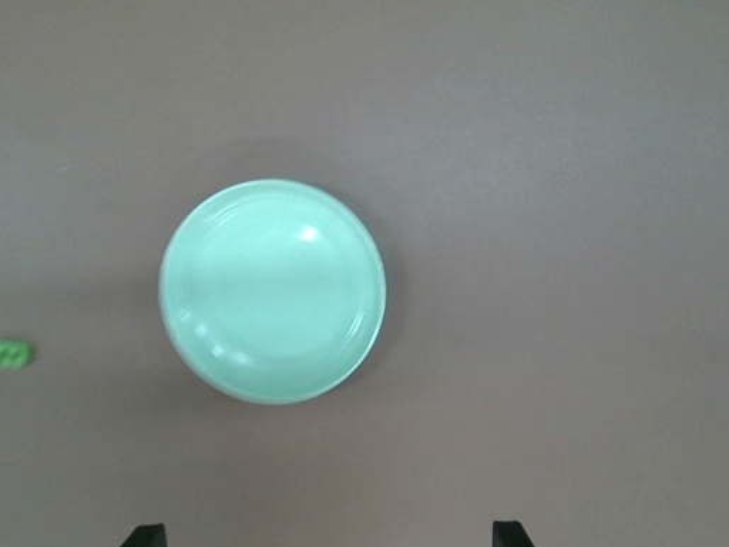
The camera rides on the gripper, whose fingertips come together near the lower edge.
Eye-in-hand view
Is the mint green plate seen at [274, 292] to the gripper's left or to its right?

left

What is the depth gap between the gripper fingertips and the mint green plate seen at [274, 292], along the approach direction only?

14.0 inches

